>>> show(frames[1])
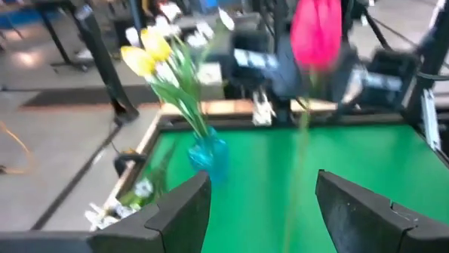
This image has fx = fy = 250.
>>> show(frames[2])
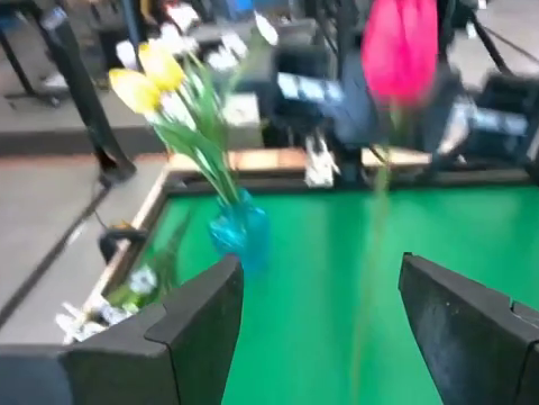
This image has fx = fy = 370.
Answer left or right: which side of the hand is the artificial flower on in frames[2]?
Left
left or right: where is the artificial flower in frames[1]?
Left
